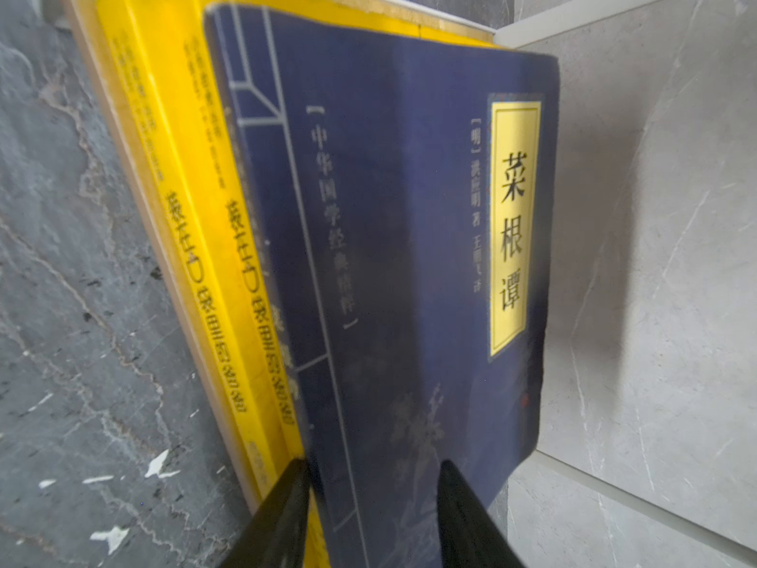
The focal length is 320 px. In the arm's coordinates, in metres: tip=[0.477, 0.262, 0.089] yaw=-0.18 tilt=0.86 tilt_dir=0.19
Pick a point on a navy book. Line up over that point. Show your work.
Navy book: pixel (408, 225)
Going straight down, the gripper lands at: (361, 469)
Gap right in the image ≈ 0.016 m
Gap up in the image ≈ 0.066 m
Image right, in the arm's axes = (cos(yaw), sin(yaw)) = (cos(-0.18), sin(-0.18)) = (0.984, -0.179)
Image up, in the arm's axes = (-sin(yaw), cos(yaw)) = (0.179, 0.984)
Move = gap right * image right + gap up * image up = 0.016 * (0.984, -0.179) + 0.066 * (0.179, 0.984) = (0.028, 0.062) m
Target = tip + move = (0.477, 0.262) + (0.028, 0.062) = (0.505, 0.324) m
Distance to move = sqrt(0.028^2 + 0.062^2) = 0.068 m
Lined up before moving (within 0.02 m)? 0.068 >= 0.02, so no
